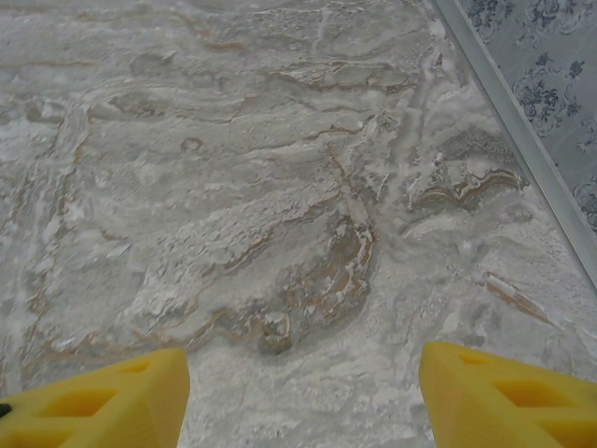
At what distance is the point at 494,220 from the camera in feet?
0.85

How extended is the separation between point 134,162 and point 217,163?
5.6cm

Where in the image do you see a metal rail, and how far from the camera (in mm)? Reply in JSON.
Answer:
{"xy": [522, 140], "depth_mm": 288}

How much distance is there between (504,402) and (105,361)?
211mm

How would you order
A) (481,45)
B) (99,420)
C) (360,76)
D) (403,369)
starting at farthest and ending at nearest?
(481,45)
(360,76)
(403,369)
(99,420)

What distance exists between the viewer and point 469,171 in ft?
0.89

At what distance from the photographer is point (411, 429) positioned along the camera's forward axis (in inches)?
8.22

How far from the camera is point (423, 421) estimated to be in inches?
8.30

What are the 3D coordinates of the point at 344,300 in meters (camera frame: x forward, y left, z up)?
(0.230, -0.028, -0.048)

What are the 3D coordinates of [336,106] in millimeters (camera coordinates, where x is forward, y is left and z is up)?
(278, -28, 90)

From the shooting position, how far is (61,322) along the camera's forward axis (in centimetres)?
21.1

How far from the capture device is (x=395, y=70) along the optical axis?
296 millimetres

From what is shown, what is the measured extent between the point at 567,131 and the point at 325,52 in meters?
0.22

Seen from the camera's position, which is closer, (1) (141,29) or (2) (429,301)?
(2) (429,301)

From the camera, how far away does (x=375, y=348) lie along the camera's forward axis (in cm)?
22.2

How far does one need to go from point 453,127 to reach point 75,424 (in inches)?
11.57

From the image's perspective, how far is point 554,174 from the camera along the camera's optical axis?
28.0 centimetres

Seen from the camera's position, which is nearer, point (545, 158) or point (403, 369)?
point (403, 369)
